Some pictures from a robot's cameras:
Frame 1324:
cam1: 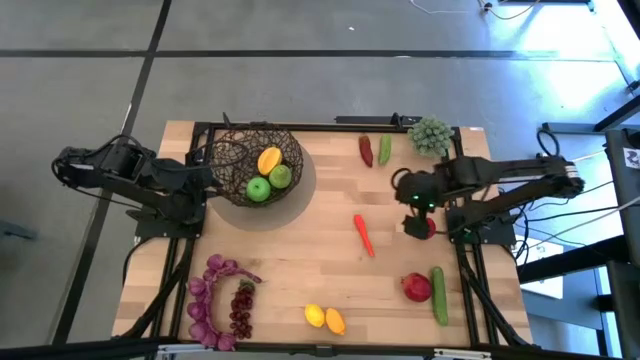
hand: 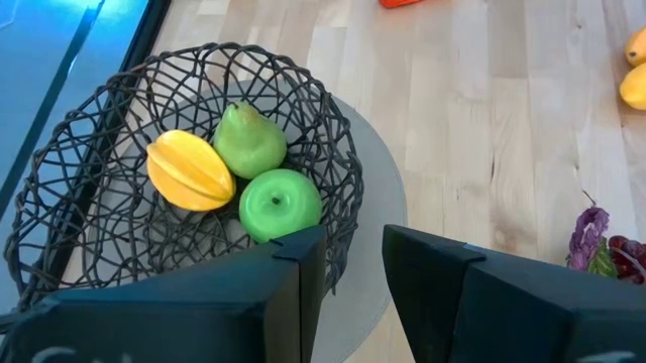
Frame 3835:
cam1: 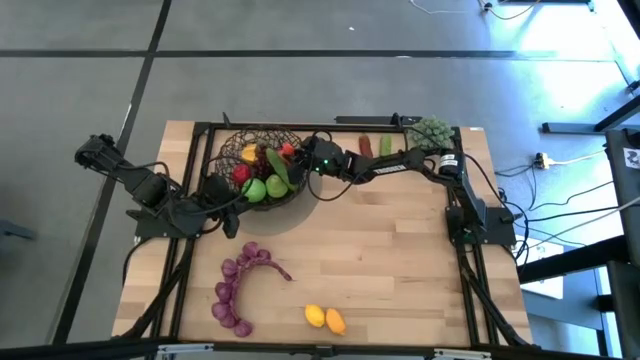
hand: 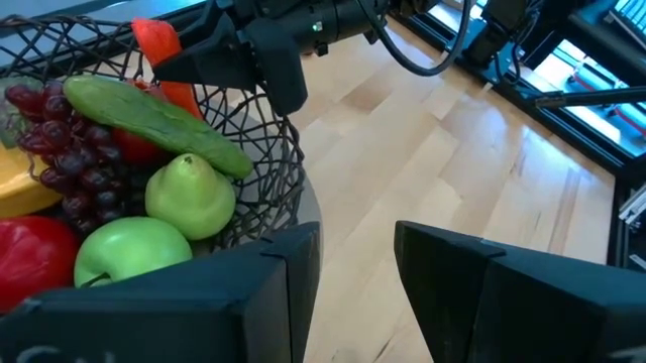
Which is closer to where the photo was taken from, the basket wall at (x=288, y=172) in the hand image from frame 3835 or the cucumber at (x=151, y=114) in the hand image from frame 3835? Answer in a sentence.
That would be the cucumber.
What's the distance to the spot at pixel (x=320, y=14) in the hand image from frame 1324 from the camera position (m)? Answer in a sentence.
It's about 0.487 m away.
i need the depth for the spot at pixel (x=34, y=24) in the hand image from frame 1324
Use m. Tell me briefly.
Depth: 0.554 m.
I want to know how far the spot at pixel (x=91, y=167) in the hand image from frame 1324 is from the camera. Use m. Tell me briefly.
Looks like 0.405 m.
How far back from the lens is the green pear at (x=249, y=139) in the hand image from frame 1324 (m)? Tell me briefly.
Estimated at 0.332 m.
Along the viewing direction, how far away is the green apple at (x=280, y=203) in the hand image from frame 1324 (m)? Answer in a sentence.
Its depth is about 0.313 m.
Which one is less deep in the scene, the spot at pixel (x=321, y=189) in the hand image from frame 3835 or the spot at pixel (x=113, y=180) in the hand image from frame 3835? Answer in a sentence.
The closer one is the spot at pixel (x=113, y=180) in the hand image from frame 3835.
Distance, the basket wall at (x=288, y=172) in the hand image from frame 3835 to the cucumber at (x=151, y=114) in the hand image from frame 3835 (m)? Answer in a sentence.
It's about 0.118 m.
